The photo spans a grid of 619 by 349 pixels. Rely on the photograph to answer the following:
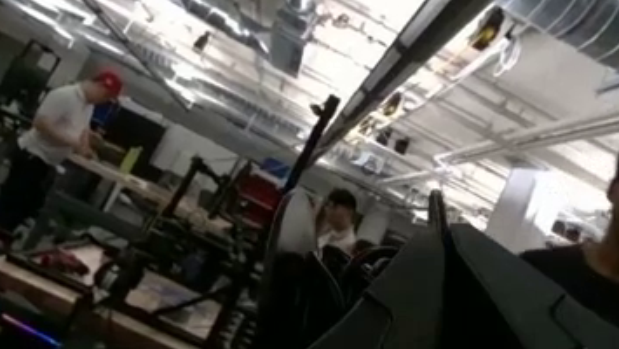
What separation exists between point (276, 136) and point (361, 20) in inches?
66.98

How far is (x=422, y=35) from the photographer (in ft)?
8.817

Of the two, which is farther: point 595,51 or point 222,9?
point 222,9

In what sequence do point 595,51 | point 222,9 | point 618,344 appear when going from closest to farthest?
point 618,344 < point 595,51 < point 222,9

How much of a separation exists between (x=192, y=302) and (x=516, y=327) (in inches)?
99.31

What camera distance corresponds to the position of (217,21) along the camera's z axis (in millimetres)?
5569

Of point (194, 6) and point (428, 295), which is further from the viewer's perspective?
point (194, 6)

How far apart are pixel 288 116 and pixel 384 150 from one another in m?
1.062

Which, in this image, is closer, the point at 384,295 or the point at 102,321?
the point at 384,295

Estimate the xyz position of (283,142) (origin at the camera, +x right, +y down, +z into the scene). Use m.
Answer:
(-0.247, -0.330, 5.805)

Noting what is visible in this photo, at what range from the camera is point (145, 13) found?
18.858ft

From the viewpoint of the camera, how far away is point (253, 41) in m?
5.582

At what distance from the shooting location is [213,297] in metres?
2.658

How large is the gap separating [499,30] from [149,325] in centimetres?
275.9

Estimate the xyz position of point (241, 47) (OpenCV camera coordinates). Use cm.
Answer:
(-67.0, -128.1, 580.9)

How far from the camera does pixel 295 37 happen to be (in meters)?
5.076

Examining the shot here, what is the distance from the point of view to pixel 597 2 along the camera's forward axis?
241.3 centimetres

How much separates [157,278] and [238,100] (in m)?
3.378

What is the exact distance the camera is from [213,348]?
211.3cm

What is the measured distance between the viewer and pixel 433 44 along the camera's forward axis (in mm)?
2755

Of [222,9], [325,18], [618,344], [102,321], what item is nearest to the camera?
[618,344]

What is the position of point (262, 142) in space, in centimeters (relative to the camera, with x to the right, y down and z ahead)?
(-45.4, -32.9, 579.5)

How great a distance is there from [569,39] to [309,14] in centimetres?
254.5
